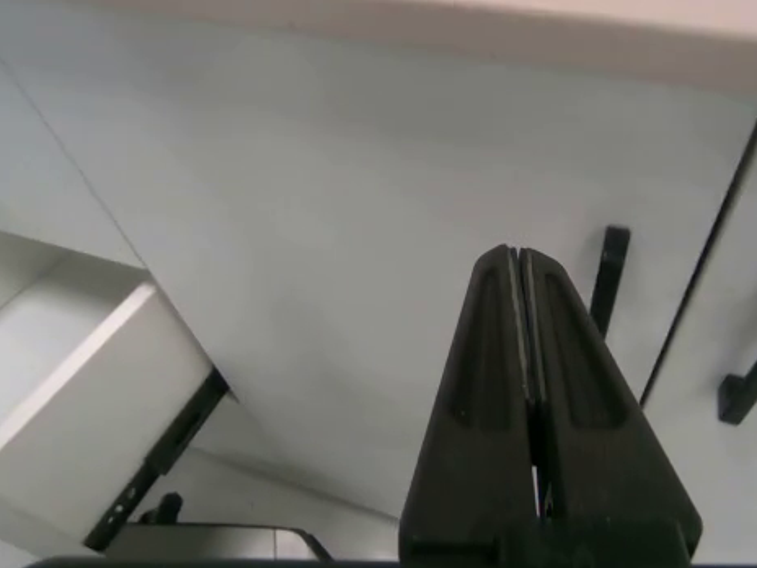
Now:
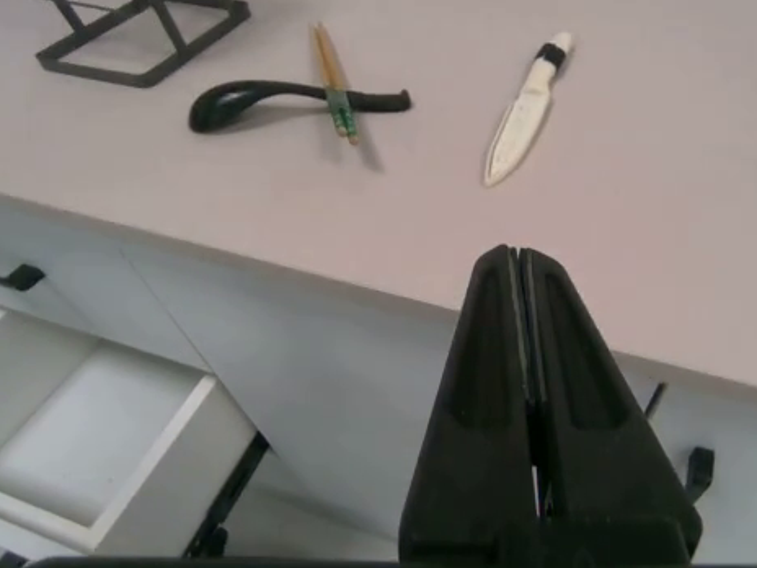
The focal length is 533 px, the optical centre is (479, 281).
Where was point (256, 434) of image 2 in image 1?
[213, 372]
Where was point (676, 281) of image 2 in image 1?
out of view
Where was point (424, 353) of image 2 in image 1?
[391, 161]
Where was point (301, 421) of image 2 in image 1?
[256, 339]
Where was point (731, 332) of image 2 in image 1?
out of view
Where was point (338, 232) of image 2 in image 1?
out of view
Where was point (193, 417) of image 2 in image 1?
[119, 327]
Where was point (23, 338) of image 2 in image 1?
out of view
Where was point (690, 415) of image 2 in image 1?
out of view
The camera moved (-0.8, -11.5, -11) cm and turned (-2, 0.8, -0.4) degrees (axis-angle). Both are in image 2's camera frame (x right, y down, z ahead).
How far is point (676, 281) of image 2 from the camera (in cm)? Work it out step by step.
In image 1: out of view, so can't triangulate
Depth ~ 29.4 cm
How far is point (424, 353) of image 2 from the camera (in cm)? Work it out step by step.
In image 1: (391, 161)
Lens distortion: small
Corrected for the turn = (391, 161) rotated by (2, -0.8, 0.4) degrees = (383, 140)
Disparity in y = 140 - 353 = -213 px
Pixels from centre = 140 - 281 = -141 px
Depth = (focal length * move down - pixels from centre * move ahead) / disparity = (533 * (-11.5) - (-141) * (-11)) / (-213) = (-6129.5 - 1551) / (-213) = -7680.5 / (-213) = 36.1 cm
